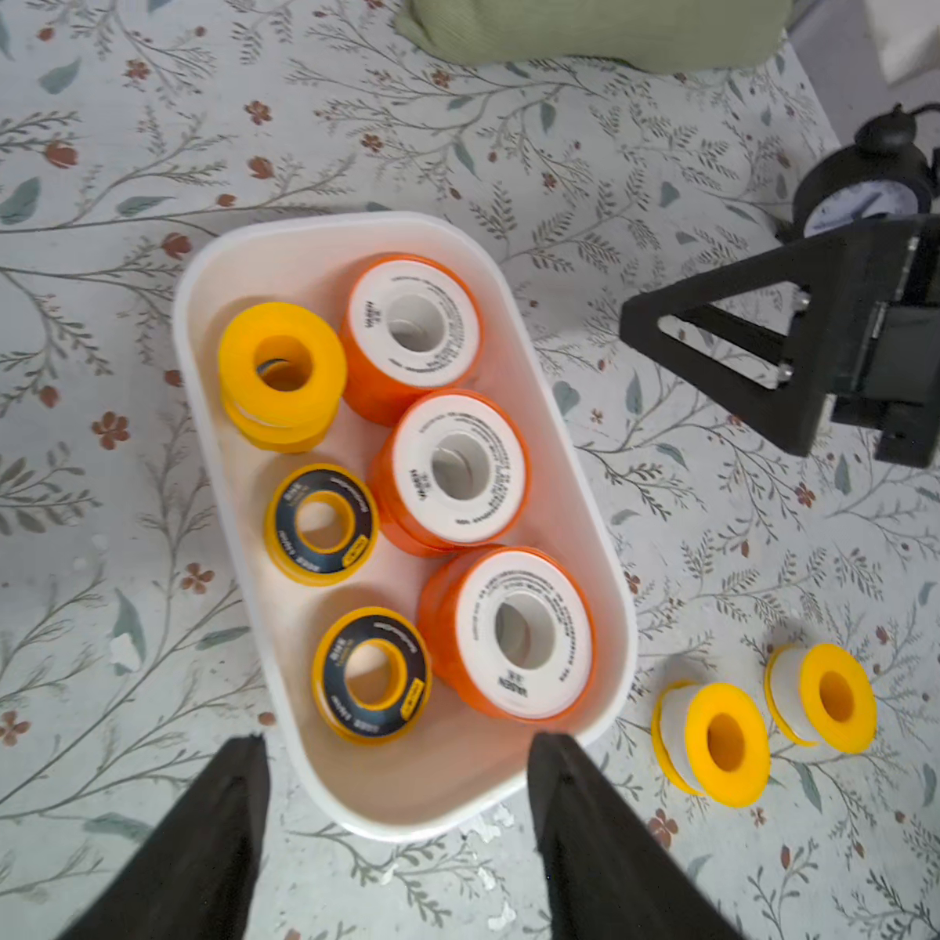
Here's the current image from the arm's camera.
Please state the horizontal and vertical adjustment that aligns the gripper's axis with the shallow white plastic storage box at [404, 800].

left: 0.3 centimeters, down: 11.4 centimeters

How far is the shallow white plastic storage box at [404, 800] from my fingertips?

approx 13.2 centimeters

